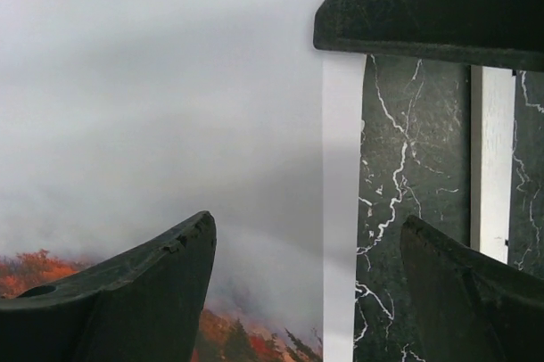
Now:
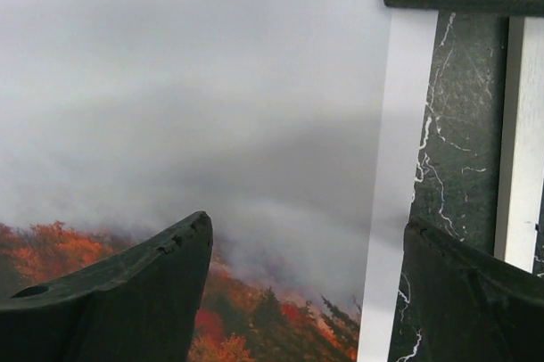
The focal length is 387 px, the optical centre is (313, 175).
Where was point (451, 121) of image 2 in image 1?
[425, 146]
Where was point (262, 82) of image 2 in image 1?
[254, 111]
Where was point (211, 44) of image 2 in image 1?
[209, 77]
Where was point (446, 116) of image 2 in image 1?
[420, 141]
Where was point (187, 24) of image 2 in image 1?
[188, 60]
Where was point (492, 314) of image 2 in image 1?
on the gripper
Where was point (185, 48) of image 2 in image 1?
[185, 81]
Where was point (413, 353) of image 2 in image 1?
out of view
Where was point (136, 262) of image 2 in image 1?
on the gripper
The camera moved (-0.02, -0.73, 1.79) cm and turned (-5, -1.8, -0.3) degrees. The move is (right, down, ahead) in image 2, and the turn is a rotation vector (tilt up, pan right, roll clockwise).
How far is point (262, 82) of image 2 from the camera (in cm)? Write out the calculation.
Same point in image 1: (254, 111)
Lens distortion: small
With the camera's turn undone = (254, 111) rotated by (5, 1.8, 0.3) degrees = (266, 76)
Shift in y = 76 - 82 = -6 px, too small to triangulate
Depth by eye: about 18.7 cm
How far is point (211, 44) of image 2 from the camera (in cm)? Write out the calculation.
Same point in image 1: (209, 77)
Lens distortion: small
With the camera's turn undone = (209, 77) rotated by (5, 1.8, 0.3) degrees = (220, 41)
Shift in x = 220 - 211 = 9 px, too small to triangulate
Depth by eye: about 17.9 cm
